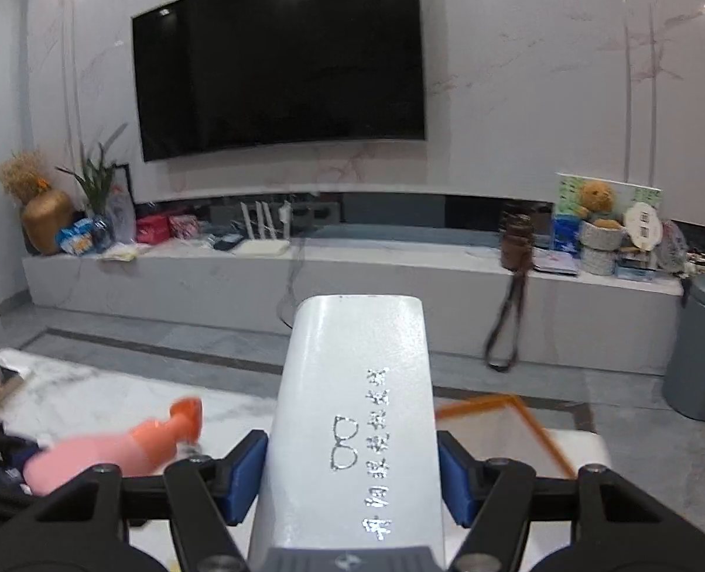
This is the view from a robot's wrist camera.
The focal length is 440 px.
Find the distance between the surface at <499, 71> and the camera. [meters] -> around 1.28 m
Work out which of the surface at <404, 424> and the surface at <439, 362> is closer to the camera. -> the surface at <404, 424>
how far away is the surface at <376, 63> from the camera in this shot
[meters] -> around 1.31 m
